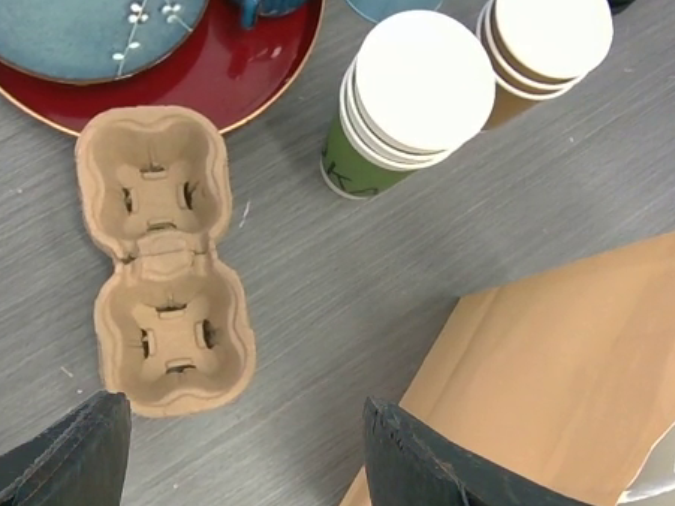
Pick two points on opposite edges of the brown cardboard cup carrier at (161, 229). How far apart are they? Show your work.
Physical size ≈ 21.3 cm
Edge pixels: (147, 107), (184, 413)
Apparent size = √((184 − 147)² + (413 − 107)²) = 308 px
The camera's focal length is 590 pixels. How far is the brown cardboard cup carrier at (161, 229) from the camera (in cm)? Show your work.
Distance from the camera = focal length × physical size / apparent size = 590 × 21.3 / 308 = 40.8 cm
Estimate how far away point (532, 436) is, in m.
0.28
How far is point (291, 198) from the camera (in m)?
0.48
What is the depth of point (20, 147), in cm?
45.4
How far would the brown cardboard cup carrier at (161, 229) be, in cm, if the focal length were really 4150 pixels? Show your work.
Distance from the camera = focal length × physical size / apparent size = 4150 × 21.3 / 308 = 287.0 cm
